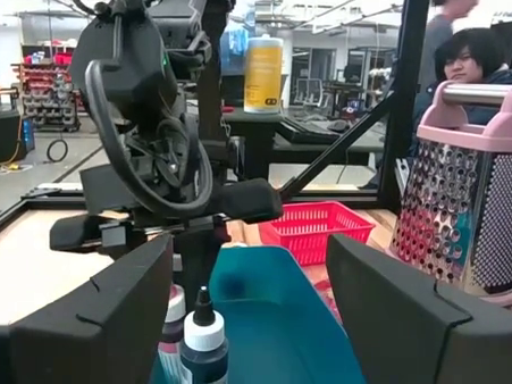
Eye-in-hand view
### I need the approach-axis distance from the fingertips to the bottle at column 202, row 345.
0.090 m

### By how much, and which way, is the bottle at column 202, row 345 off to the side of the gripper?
0.022 m left

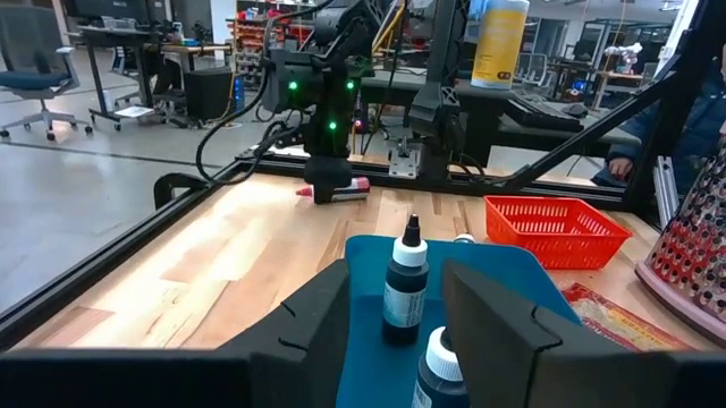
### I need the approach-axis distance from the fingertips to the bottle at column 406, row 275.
0.164 m

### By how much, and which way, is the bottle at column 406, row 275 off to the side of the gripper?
0.022 m right

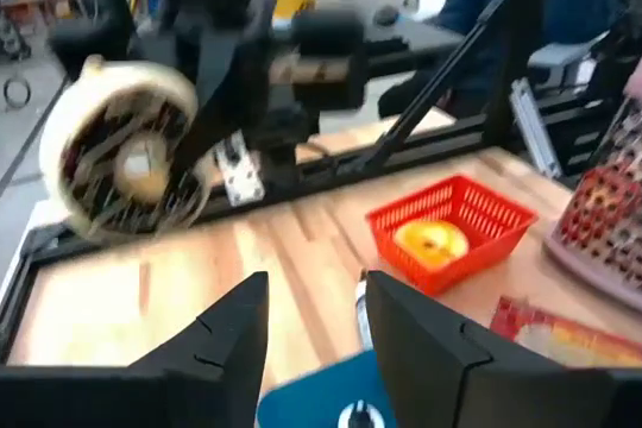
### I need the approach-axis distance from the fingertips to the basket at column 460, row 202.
0.370 m

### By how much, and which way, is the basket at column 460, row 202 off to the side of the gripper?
0.211 m right

